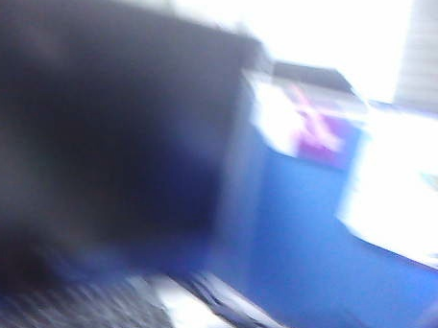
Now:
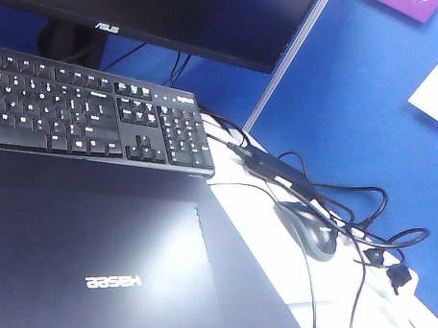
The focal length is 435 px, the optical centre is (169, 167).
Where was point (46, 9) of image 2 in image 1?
[9, 281]
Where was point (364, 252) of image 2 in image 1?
out of view
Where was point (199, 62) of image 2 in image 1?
hidden
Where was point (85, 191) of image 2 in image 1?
out of view
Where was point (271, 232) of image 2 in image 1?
out of view
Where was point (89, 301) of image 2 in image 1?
out of view
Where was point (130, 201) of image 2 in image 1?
out of view
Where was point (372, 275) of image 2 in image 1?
out of view
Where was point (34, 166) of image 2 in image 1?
out of view
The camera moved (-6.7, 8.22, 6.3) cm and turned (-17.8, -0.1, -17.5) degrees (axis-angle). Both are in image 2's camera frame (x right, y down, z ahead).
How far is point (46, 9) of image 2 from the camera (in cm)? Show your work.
Match in image 1: (9, 281)
Lens distortion: small
Without the rotation = (9, 281) rotated by (17.8, 0.1, 17.5) degrees = (6, 93)
Shift in y = 93 - 9 = 84 px
Pixels from centre = 93 - 167 = -74 px
Depth = (focal length * move down - pixels from centre * move ahead) / shift = (435 * 8.22 - (-74) * 6.3) / 84 = (3575.7 - (-466.2)) / 84 = 4041.9 / 84 = 48.1 cm
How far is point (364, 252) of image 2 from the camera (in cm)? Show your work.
Match in image 1: out of view, so can't triangulate
Depth by eye ≈ 63.6 cm
